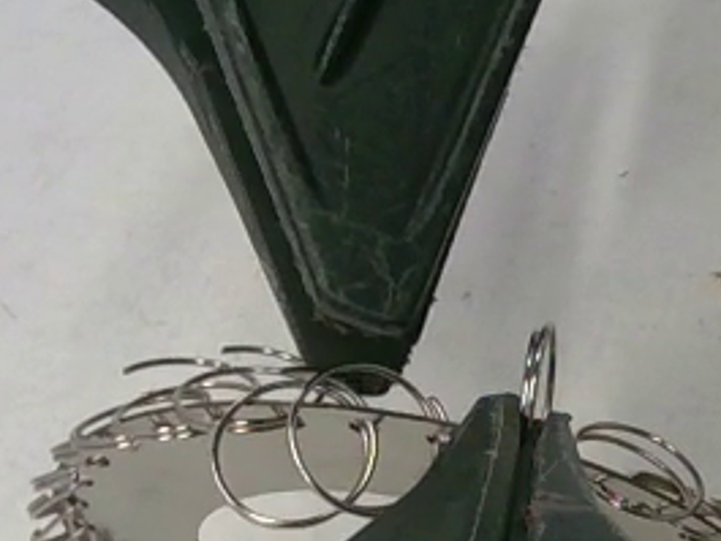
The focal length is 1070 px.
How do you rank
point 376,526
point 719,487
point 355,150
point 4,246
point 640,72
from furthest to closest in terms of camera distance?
point 4,246 → point 640,72 → point 719,487 → point 355,150 → point 376,526

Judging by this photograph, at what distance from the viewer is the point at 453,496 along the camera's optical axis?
0.347 feet

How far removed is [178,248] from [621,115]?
17.6 cm

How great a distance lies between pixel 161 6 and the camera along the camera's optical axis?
0.178m

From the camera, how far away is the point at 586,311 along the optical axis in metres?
0.337

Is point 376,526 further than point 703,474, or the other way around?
point 703,474

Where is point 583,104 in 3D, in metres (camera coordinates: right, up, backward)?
(0.085, 0.063, -0.403)

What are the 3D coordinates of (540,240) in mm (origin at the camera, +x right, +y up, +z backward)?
(62, 10, -364)

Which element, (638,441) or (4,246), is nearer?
(638,441)

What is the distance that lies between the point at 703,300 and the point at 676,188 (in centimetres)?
5.1

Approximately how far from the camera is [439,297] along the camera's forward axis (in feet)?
1.191

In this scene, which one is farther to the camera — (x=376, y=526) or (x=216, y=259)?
(x=216, y=259)

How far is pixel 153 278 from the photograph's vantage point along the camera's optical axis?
0.421 meters

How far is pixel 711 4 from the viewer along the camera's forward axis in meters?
0.418

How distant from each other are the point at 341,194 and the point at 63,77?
0.426m

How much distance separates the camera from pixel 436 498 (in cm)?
10.5

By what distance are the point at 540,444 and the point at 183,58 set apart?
0.085m

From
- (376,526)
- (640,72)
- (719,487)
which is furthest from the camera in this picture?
(640,72)

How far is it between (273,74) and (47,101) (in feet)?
1.340

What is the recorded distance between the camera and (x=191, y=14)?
0.175 m

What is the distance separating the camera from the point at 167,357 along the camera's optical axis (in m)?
0.390

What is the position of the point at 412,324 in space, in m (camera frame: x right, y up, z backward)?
(0.007, -0.008, -0.149)

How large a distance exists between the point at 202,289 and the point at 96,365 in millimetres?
45
